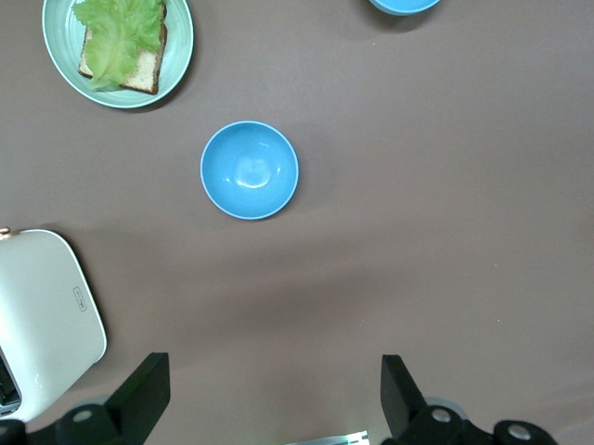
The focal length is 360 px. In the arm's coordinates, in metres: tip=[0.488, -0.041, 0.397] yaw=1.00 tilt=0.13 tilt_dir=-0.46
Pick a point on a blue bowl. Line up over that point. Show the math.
Blue bowl: at (250, 171)
Where the gripper would land: (289, 211)
Error right in the picture ≈ -0.057 m
Error up in the picture ≈ 0.065 m
Picture right, in the arm's axes = (cos(yaw), sin(yaw)) = (cos(1.00), sin(1.00)) = (0.540, 0.841)
Picture up, in the arm's axes = (-sin(yaw), cos(yaw)) = (-0.841, 0.540)
Move = error right × picture right + error up × picture up = -0.057 × (0.540, 0.841) + 0.065 × (-0.841, 0.540) = (-0.085, -0.013) m
Goal = tip + move = (0.488, -0.041) + (-0.085, -0.013) = (0.403, -0.054) m
Length of the move = √((-0.085)² + (-0.013)²) = 0.086 m
Lined up before moving (within 0.02 m)? 0.086 ≥ 0.02, so no
